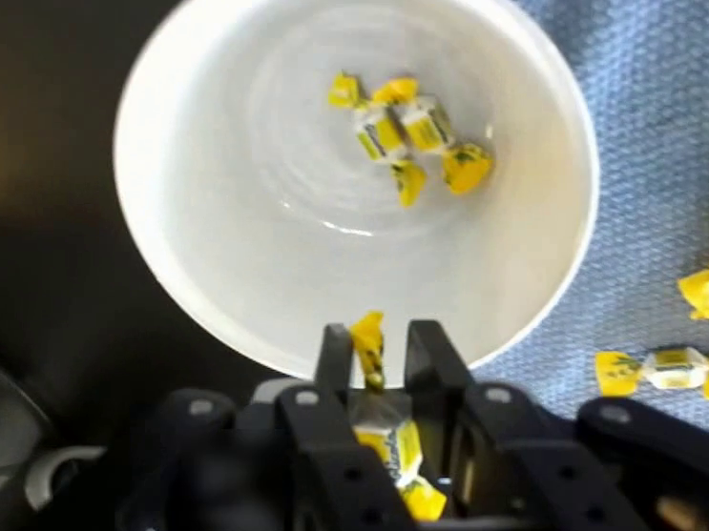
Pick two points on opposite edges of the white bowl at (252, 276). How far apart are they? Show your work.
Actual size: about 15.5 cm
Opposite edges: (114, 173), (598, 173)
Size in pixels = 598 - 114 = 484 px
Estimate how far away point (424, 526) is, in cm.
9.0
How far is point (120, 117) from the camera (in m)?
0.23
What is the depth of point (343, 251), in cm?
31.4
